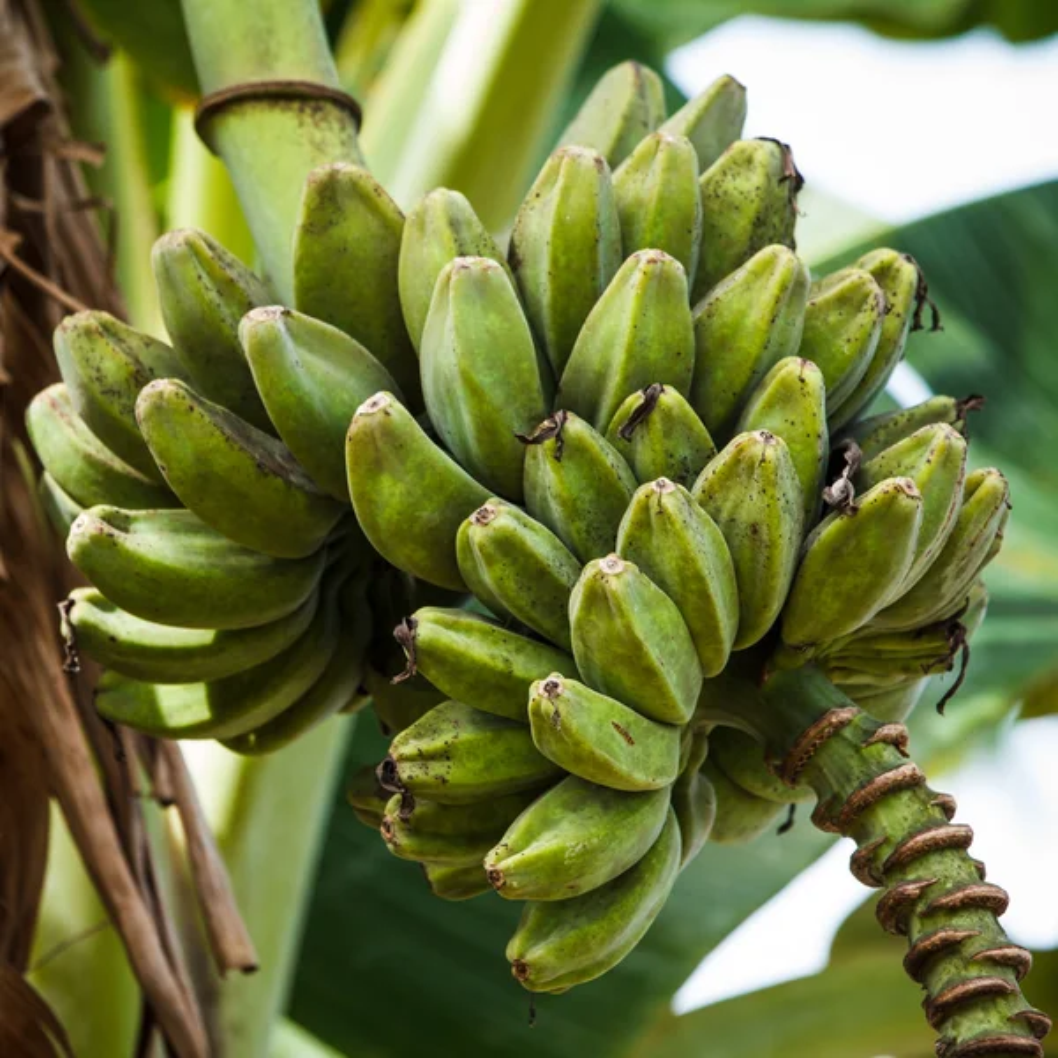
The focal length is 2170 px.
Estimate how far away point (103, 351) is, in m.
0.986
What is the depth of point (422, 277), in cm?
95.6
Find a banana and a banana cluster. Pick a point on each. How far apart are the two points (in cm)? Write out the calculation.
Banana: pixel (186, 570), depth ≈ 94.0 cm
Banana cluster: pixel (524, 508), depth ≈ 94.3 cm
Gap across the image ≈ 14.9 cm
Depth gap = 94.3 − 94.0 = 0.3 cm
Distance = √(gap across the image² + depth gap²) = √(14.9² + 0.3²) = 14.9 cm
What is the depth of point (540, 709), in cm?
83.8
